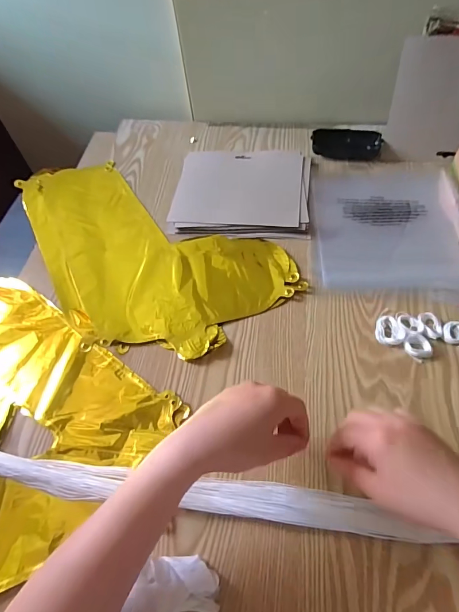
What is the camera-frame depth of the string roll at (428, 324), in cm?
42.8
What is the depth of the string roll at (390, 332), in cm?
42.5
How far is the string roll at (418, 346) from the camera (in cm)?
41.5
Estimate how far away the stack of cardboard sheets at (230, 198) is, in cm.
58.0
